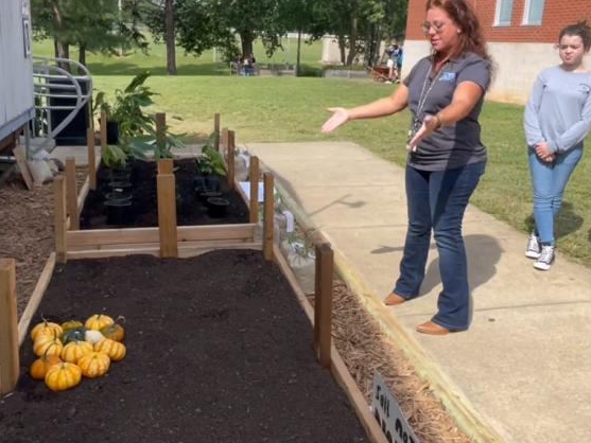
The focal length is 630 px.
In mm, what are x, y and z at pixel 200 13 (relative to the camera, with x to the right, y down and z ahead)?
(-5139, -11264, 33095)

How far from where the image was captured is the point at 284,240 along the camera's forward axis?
4171mm

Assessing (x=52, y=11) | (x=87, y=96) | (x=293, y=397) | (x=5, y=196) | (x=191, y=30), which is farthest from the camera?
(x=191, y=30)

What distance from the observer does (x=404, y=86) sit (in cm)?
341

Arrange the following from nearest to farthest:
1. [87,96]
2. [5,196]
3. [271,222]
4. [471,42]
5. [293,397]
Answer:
[293,397] < [471,42] < [271,222] < [5,196] < [87,96]

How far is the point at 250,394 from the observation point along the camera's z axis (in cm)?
258

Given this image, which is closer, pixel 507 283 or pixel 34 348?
pixel 34 348

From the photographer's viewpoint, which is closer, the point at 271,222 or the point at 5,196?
the point at 271,222

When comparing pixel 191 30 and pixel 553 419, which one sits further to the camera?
pixel 191 30

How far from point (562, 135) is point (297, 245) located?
1.91 m

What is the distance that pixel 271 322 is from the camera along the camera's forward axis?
10.4 feet

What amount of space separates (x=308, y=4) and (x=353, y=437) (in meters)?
32.1

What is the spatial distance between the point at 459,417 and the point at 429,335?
744mm

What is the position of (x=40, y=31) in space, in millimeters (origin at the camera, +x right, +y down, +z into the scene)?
(-10486, -7877, 25458)

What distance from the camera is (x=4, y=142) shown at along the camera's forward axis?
19.7 ft

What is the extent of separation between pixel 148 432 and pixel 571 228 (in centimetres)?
420

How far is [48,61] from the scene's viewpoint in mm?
8200

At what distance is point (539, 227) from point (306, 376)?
243 cm

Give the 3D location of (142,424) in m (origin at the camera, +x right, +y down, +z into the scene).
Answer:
(-0.56, 0.74, 2.37)

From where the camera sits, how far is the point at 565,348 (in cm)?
329

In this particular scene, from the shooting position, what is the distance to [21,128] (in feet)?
22.0

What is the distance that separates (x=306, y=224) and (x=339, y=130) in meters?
5.87

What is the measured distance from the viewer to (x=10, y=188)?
238 inches
